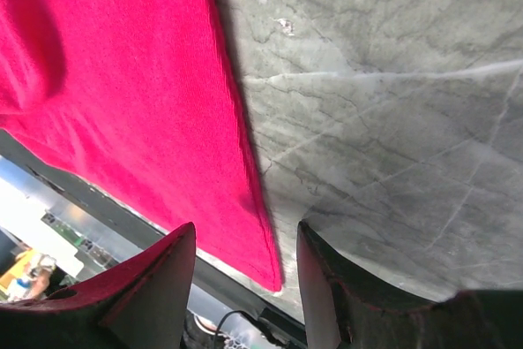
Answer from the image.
Give me the side offset to the red cloth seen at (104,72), measured from the fingertips. Round it. Say it as you would aloud.
Six centimetres to the left

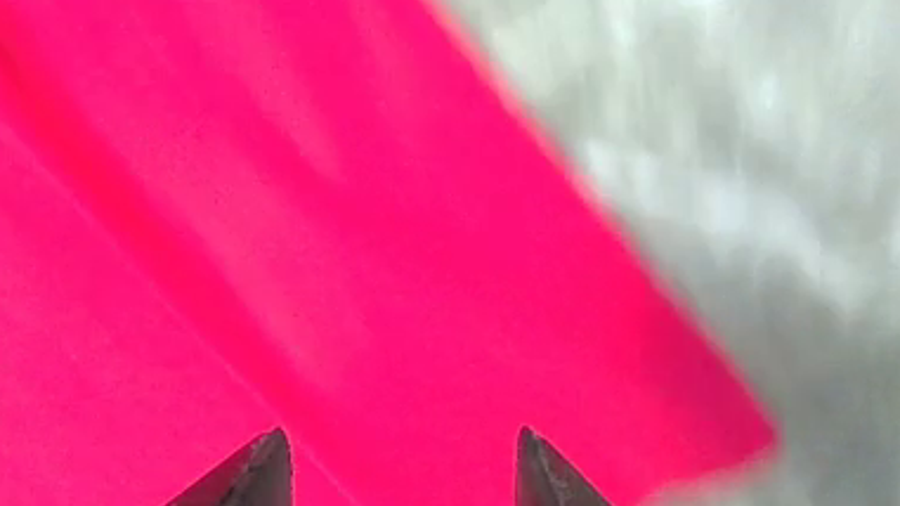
Give me the side offset to the red cloth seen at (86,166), measured from the fingertips. Round it. Say it as you would aloud.
Nine centimetres to the left

